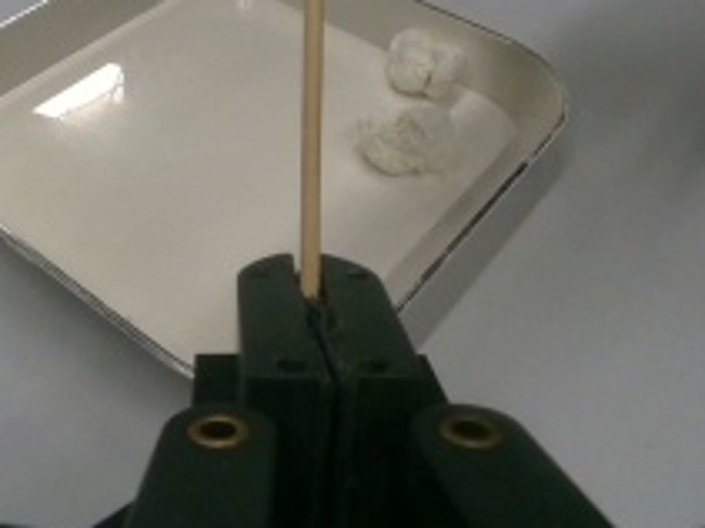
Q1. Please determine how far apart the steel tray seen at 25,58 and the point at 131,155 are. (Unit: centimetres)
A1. 5.2 cm or so.

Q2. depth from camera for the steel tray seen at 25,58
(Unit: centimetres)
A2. 21.5 cm, roughly.

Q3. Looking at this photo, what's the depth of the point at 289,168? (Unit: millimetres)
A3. It's roughly 208 mm from the lens.

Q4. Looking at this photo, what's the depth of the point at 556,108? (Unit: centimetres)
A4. The point at 556,108 sits about 21.7 cm away.

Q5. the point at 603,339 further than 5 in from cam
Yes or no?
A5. yes

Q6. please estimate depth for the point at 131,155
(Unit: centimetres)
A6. I'd estimate 20.4 cm.

